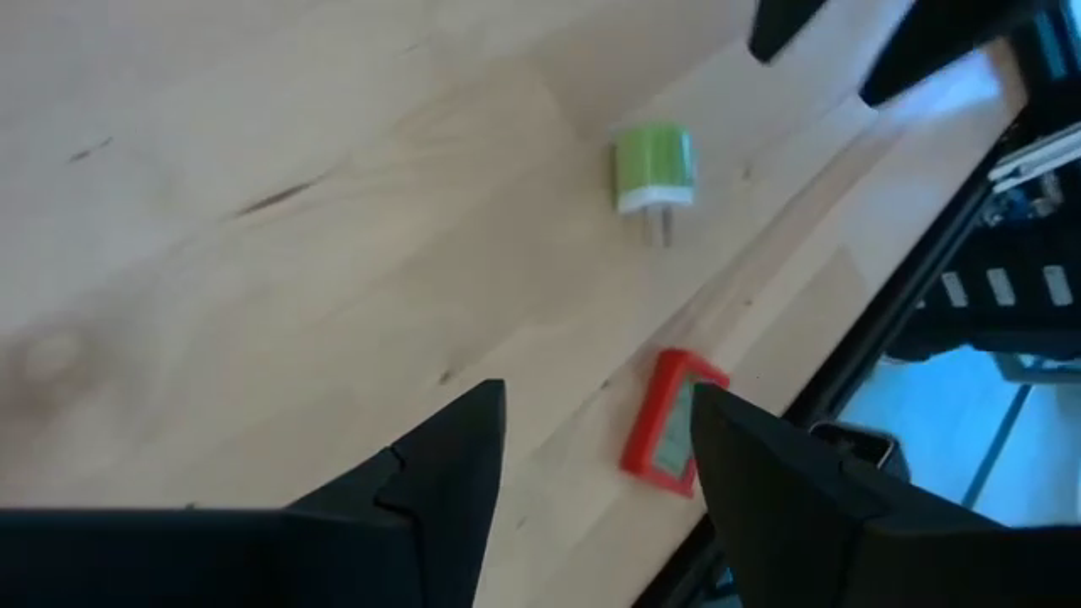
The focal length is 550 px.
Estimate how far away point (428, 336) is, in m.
0.212
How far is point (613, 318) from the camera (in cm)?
25.3
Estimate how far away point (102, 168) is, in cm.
16.5
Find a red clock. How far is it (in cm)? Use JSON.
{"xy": [659, 455], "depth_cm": 24.8}
